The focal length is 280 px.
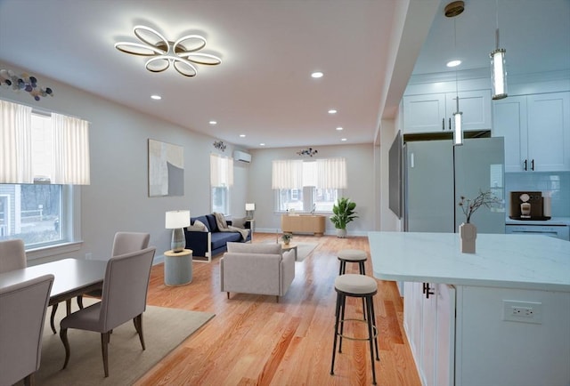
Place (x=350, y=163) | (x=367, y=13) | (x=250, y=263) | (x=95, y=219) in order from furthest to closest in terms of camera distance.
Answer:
(x=350, y=163)
(x=95, y=219)
(x=250, y=263)
(x=367, y=13)

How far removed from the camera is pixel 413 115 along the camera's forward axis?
3.49 meters

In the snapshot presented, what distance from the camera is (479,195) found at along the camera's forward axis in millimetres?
3016

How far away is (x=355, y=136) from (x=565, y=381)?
6.52 metres

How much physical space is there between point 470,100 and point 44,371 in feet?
15.9

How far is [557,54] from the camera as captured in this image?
9.96 ft

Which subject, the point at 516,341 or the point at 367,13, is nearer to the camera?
the point at 516,341

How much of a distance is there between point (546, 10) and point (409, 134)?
160 centimetres

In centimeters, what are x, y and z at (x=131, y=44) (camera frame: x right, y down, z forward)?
(-134, -129, 243)

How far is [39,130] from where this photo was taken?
3.44m

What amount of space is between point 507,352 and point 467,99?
9.88ft

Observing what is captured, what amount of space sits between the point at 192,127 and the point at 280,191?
3940 millimetres

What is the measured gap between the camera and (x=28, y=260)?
3295 mm

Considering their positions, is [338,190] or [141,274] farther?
[338,190]

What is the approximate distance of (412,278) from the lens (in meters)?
1.33

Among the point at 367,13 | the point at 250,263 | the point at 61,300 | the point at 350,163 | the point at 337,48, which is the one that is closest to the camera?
the point at 61,300

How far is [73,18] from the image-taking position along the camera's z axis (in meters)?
2.26

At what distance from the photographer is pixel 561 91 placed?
3488 millimetres

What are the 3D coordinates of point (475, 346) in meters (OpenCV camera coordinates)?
(0.88, 0.71, 1.29)

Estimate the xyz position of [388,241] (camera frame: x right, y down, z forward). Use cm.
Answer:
(82, 39, 221)

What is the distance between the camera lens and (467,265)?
148cm

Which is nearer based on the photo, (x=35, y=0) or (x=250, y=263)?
(x=35, y=0)

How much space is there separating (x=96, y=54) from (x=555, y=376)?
416 cm
